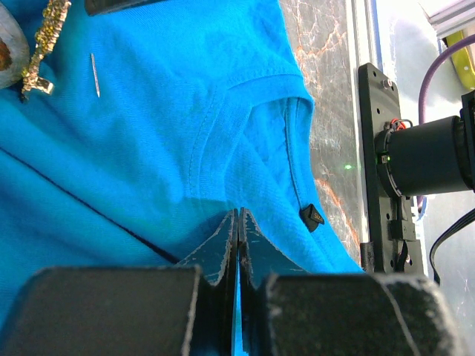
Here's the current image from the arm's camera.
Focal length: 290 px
To line up with the gripper, the garment @ (x=186, y=133) should be shifted sideways, as seen in the image, to the right.
Horizontal move in the image needed to bring the garment @ (x=186, y=133) to the black tag @ (x=312, y=216): right.
In image terms, the vertical direction the garment @ (x=186, y=133) must move to reach the black tag @ (x=312, y=216) is down.
